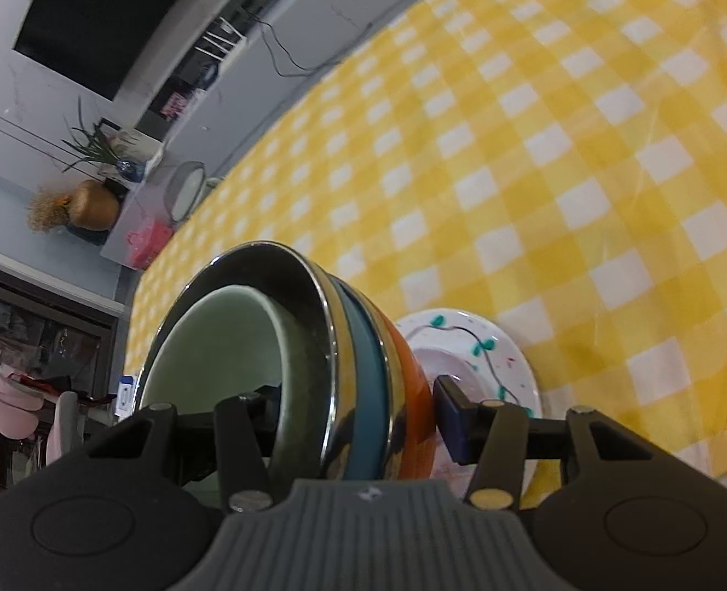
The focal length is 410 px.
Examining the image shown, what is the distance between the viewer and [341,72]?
1.638ft

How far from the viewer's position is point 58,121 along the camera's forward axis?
5.413 ft

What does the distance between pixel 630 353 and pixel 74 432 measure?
186.9cm

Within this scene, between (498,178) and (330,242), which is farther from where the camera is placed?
(330,242)

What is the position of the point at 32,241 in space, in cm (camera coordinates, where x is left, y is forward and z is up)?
(220.7, 205.0, 33.8)

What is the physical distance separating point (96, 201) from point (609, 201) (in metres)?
2.583

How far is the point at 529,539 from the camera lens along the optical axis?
46mm

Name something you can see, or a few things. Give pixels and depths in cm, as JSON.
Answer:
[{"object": "white painted plate", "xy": [477, 360], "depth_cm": 21.9}]

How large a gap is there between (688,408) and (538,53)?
11.43 inches

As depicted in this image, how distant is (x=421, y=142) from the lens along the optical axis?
0.340 meters

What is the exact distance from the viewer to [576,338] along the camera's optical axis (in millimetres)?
200

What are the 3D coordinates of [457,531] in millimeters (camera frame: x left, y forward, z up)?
(-13, 49, -33)

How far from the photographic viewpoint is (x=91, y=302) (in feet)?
7.655

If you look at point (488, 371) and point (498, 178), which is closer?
point (488, 371)

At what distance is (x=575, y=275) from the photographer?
0.212 m

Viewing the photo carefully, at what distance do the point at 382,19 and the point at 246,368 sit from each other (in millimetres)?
1625

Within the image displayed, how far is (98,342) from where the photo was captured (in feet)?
7.951

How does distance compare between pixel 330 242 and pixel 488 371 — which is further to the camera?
pixel 330 242
